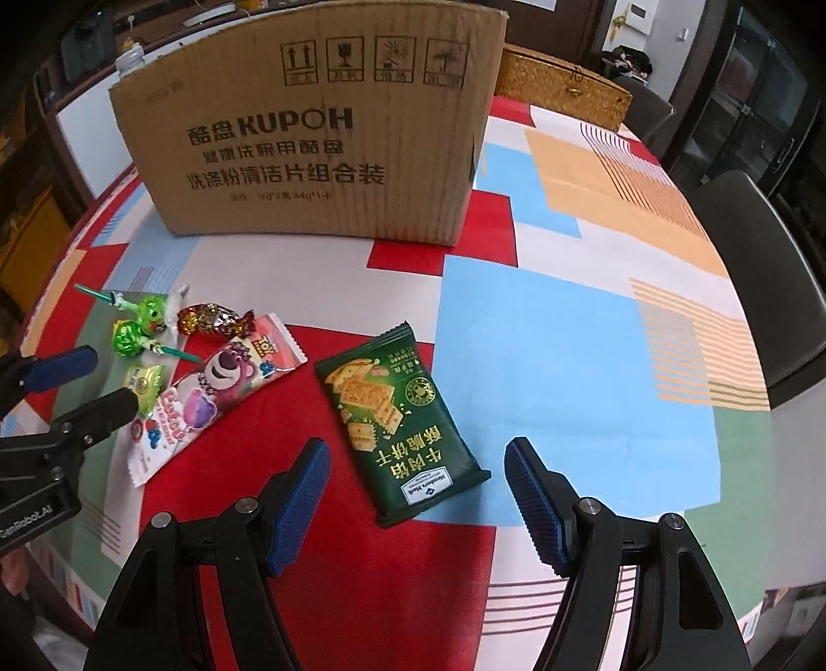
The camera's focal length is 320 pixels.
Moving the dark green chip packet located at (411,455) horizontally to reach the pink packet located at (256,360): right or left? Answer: left
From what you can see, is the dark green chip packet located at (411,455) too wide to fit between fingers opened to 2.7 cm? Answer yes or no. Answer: yes
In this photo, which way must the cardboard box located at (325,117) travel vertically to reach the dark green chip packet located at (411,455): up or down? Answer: down
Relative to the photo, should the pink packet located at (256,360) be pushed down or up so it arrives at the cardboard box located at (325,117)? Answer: up
